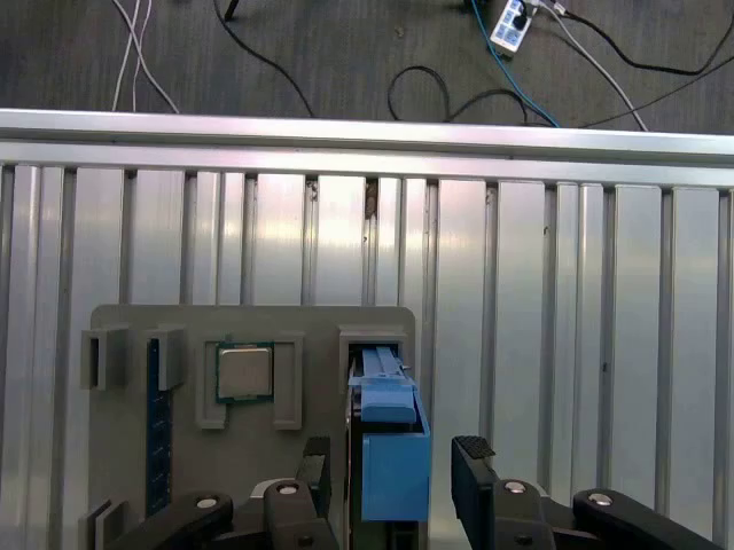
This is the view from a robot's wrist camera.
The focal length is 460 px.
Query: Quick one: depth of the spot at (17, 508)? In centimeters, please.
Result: 29.3
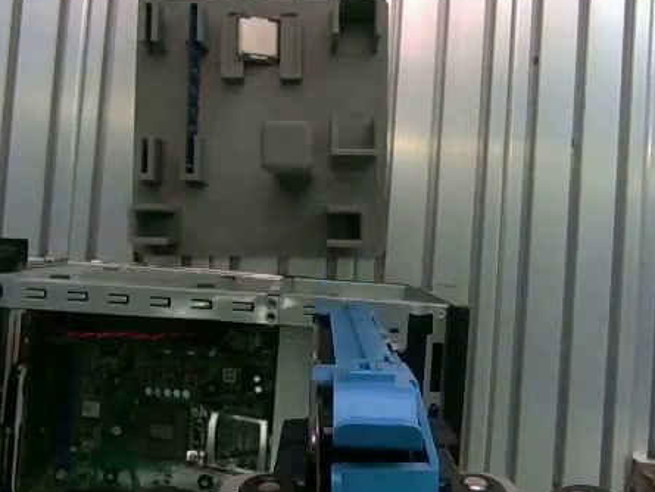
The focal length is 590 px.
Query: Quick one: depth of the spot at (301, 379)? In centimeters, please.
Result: 32.7
